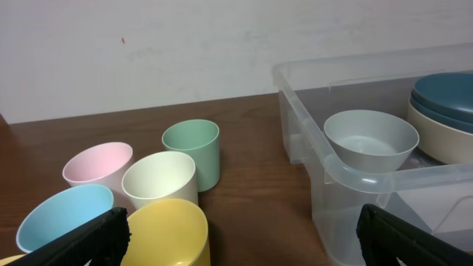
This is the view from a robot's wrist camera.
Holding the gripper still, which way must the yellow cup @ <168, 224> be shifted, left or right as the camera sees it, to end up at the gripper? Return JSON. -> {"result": "right"}
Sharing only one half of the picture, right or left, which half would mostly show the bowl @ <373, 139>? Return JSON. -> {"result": "right"}
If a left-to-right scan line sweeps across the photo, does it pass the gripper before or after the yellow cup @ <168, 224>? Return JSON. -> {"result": "after"}
